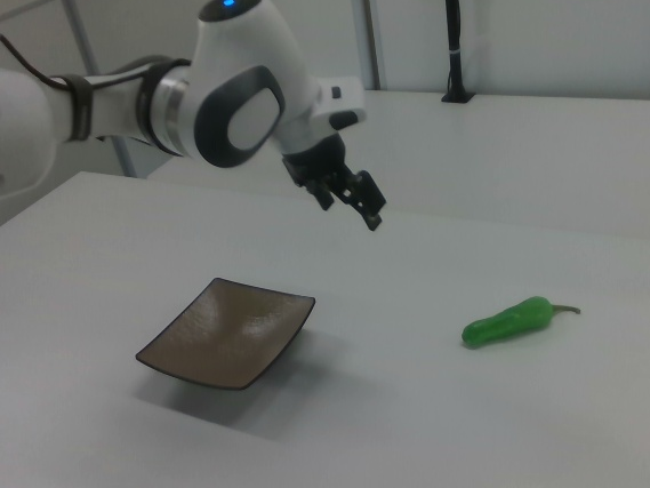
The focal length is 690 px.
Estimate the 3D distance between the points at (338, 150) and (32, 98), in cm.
37.9
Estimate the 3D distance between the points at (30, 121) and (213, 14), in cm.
23.7
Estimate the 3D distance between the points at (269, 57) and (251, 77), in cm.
3.2
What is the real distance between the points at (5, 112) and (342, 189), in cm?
43.4
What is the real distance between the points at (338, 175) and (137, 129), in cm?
24.3
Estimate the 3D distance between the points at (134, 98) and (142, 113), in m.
0.019
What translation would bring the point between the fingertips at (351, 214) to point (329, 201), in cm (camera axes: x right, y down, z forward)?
-3.1, -1.9, 2.4
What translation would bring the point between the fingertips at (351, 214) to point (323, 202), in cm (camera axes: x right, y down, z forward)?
-3.9, -1.7, 1.6
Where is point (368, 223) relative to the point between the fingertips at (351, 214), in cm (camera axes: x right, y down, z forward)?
2.4, 1.4, -4.6
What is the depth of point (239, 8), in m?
0.693
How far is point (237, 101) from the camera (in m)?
0.687
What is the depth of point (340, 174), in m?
0.861
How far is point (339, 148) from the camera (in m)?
0.850
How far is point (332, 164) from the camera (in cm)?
84.6
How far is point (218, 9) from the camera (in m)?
0.704
